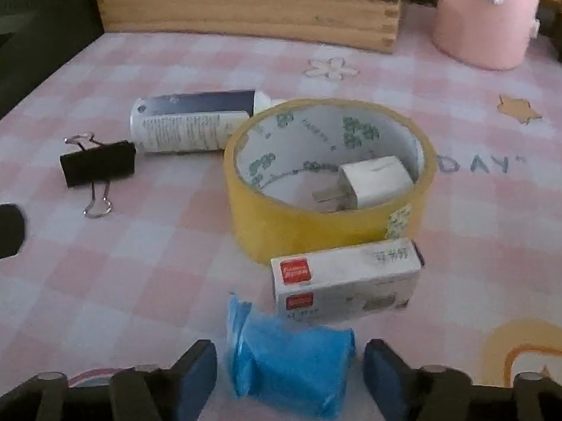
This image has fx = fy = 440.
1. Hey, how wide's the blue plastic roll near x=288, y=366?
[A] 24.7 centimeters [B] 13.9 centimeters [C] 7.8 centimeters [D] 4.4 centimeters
D
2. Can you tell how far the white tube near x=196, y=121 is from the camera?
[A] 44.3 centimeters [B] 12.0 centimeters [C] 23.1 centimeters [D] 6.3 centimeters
C
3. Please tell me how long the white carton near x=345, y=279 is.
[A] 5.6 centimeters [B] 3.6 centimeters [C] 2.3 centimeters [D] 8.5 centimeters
A
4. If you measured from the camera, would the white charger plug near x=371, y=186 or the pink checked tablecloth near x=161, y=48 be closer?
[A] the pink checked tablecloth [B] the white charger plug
B
